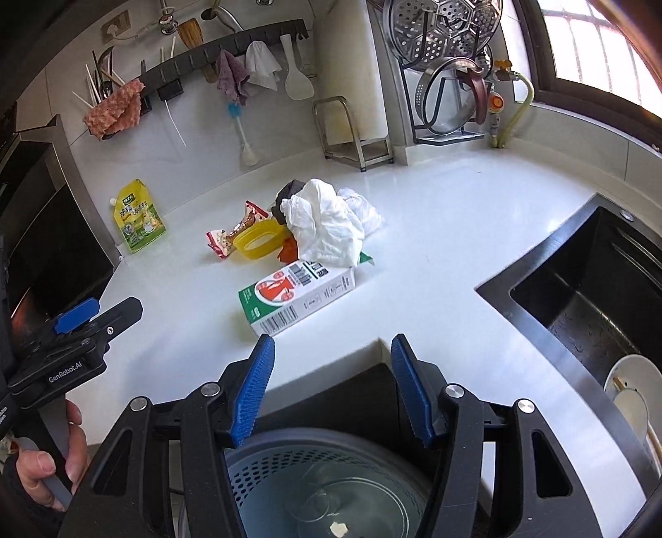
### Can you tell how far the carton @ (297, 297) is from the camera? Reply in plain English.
Relative to the camera, the carton @ (297, 297) sits at a depth of 20.8 centimetres.

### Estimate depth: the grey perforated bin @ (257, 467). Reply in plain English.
The grey perforated bin @ (257, 467) lies at roughly 22.7 centimetres from the camera.

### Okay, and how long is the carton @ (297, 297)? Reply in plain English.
Taking its longest dimension, the carton @ (297, 297) measures about 8.9 centimetres.

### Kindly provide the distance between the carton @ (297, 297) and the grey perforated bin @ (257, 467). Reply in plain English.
The actual distance between the carton @ (297, 297) and the grey perforated bin @ (257, 467) is close to 21.0 centimetres.

